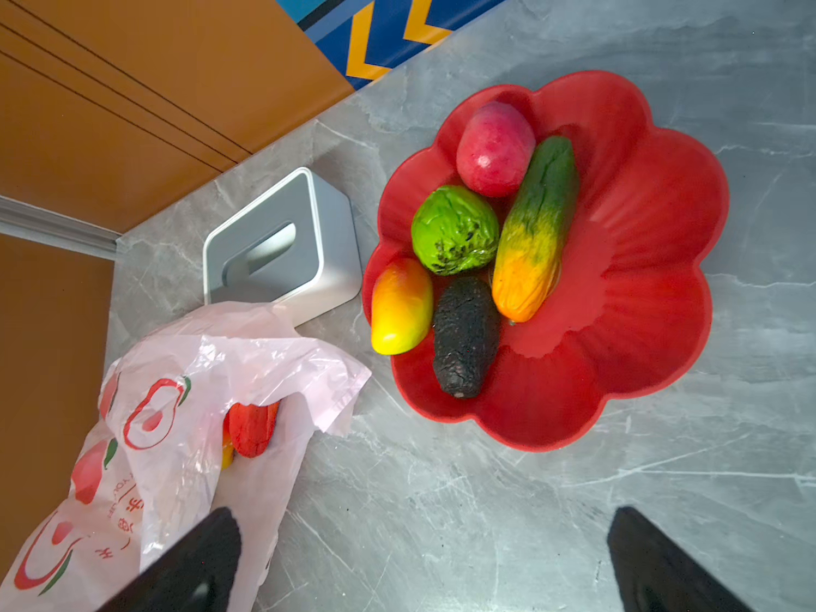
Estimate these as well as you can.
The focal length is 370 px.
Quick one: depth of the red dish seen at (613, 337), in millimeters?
The camera is 253 millimeters from the red dish seen at (613, 337).
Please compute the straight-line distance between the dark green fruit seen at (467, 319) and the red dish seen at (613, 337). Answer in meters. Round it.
It comes to 0.10 meters.
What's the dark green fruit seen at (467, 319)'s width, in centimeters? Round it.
Roughly 5 centimeters.
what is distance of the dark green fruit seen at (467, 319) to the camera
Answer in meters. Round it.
Close to 0.26 meters.
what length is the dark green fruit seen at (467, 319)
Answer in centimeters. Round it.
close to 8 centimeters
